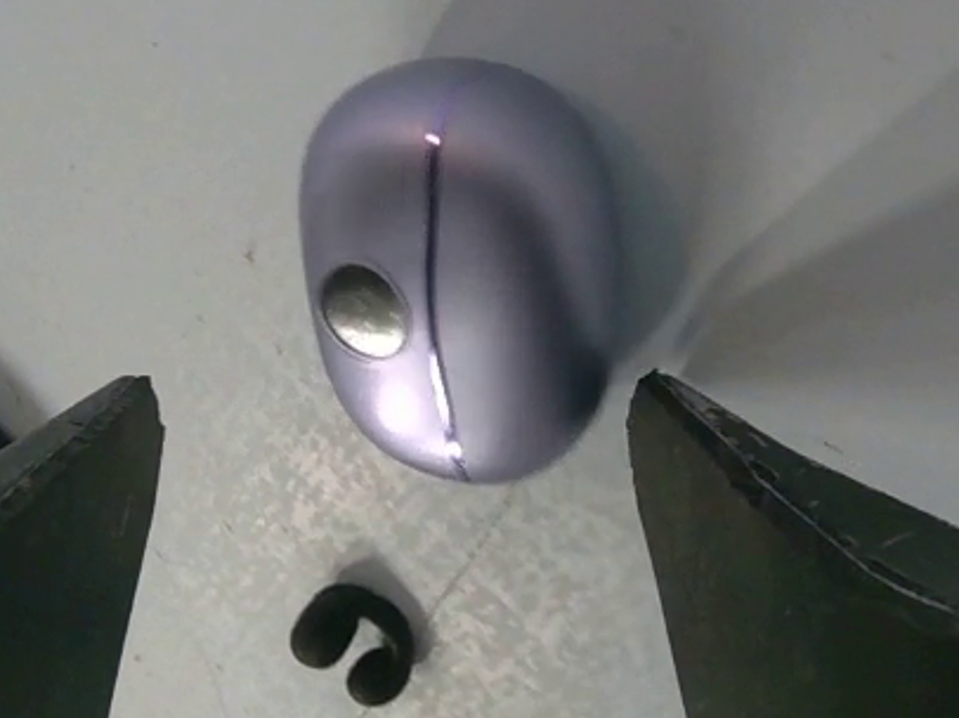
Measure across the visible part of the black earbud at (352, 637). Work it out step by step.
Physical size ≈ 2.5 cm
Endpoints: (307, 605), (407, 676)
Size in the image = √((407 - 307)² + (676 - 605)²) = 123 px
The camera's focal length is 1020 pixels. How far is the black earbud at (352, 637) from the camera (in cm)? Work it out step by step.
Depth = focal length × physical size / size in the image = 1020 × 2.5 / 123 = 20.7 cm
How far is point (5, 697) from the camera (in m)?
0.089
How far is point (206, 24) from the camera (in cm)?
17.6
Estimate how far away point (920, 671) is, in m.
0.067
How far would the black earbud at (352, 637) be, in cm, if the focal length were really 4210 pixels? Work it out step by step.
Depth = focal length × physical size / size in the image = 4210 × 2.5 / 123 = 85.6 cm
